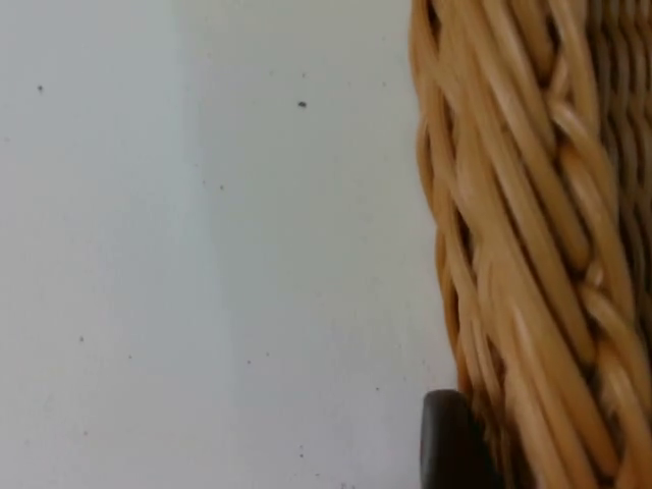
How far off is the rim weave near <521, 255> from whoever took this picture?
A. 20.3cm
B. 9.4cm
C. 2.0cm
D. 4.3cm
B. 9.4cm
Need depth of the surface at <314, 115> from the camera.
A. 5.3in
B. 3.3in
A. 5.3in
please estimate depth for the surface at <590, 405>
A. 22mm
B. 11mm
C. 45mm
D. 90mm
D. 90mm
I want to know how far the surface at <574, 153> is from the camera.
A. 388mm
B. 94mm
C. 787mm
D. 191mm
B. 94mm
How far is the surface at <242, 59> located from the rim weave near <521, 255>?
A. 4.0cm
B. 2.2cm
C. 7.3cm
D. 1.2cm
C. 7.3cm
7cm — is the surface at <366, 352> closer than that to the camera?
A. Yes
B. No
B. No
